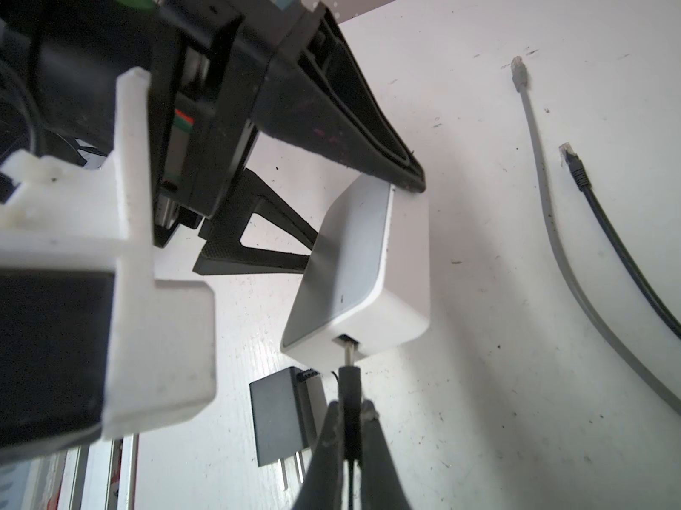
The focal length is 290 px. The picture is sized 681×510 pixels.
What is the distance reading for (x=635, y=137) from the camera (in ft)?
0.83

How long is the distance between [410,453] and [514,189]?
8.73 inches

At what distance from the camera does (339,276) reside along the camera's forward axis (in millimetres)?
116

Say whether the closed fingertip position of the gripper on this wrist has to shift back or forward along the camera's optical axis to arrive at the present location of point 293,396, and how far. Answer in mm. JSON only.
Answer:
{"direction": "forward", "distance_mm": 103}

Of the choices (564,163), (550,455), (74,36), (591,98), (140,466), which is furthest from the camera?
(591,98)

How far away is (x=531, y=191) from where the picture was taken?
25.1 cm

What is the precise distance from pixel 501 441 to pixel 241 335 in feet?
0.68

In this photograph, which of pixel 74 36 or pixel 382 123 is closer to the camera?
pixel 74 36

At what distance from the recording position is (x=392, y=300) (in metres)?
0.09

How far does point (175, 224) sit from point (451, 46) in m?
0.41

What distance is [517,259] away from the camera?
0.23 m

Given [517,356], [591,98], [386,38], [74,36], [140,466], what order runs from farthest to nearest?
[386,38]
[591,98]
[140,466]
[517,356]
[74,36]

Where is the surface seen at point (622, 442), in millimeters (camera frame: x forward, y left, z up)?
(165, -168, -104)

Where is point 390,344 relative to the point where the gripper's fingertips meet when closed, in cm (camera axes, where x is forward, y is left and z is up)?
(0.8, -1.6, 1.9)

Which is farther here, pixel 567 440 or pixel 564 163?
pixel 564 163

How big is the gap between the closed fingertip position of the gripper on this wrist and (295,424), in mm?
116

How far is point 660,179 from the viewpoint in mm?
229

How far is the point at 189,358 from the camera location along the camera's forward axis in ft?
0.22

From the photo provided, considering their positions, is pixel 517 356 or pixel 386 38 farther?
pixel 386 38

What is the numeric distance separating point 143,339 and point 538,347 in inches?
9.01

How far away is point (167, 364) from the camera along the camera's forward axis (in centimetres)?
6.3

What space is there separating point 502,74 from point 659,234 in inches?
8.89

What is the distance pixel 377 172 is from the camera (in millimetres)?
112

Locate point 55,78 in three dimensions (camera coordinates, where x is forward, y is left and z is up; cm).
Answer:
(9.3, 9.0, 5.3)

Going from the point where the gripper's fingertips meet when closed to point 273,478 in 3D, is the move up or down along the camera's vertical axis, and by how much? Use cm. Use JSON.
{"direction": "down", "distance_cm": 9.4}

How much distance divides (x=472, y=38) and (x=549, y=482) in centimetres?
44.7

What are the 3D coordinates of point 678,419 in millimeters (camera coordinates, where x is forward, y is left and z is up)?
(163, -200, -91)
